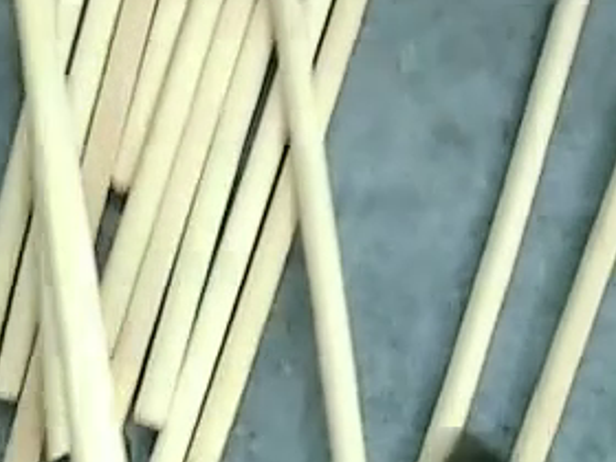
the surface at x=540, y=56 depth estimate: 20.4 centimetres
range to the surface at x=262, y=335: 17.9 centimetres
the surface at x=612, y=328 depth: 19.6 centimetres
the surface at x=489, y=62 depth: 20.1 centimetres
the surface at x=108, y=232 ↔ the surface at x=540, y=56 distance: 9.2 centimetres
depth at the surface at x=401, y=348: 18.5 centimetres
the surface at x=258, y=62 z distance from camera: 18.9 centimetres
